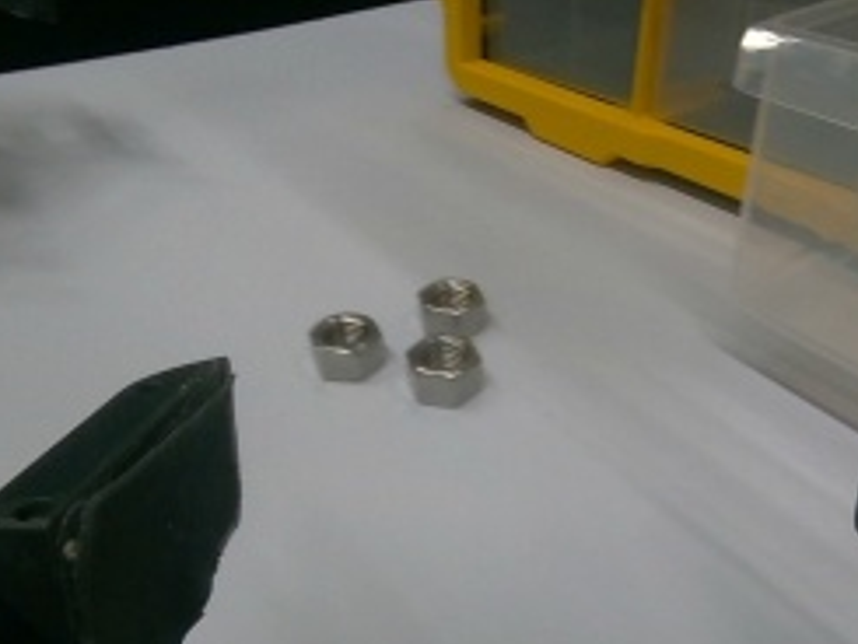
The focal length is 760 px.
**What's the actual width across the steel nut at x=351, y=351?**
About 2.0 centimetres.

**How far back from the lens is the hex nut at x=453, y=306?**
About 26.3 centimetres.

